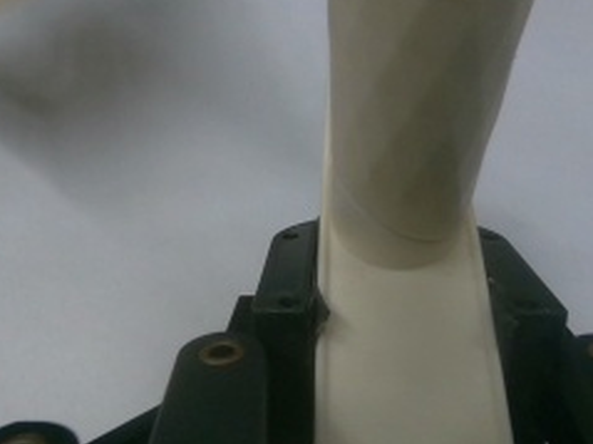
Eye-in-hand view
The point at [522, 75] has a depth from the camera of 268 millimetres.
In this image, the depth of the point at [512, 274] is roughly 85 millimetres.
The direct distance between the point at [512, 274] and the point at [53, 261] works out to 190 millimetres.
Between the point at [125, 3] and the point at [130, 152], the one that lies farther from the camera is the point at [125, 3].
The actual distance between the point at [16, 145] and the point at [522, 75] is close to 249 millimetres.
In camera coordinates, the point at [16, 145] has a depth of 263 millimetres.
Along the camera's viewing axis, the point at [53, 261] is 221 millimetres out.
